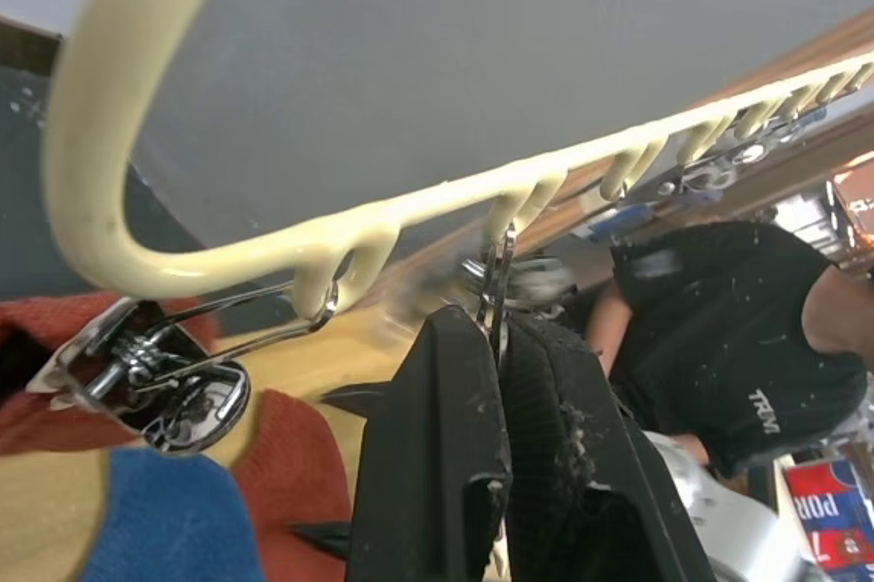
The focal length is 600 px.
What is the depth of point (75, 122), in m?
0.077
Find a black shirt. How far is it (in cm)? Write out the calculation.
Position in the image: (730, 343)
Opposite edges: (689, 229), (765, 457)
Size in pixels = √((765 - 689)² + (457 - 229)²) = 240 px
Actual size ≈ 38.7 cm
Distance = focal length · actual size / size in pixels = 600 · 38.7 / 240 = 96.8 cm
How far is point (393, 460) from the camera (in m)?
0.064
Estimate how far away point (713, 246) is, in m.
0.944
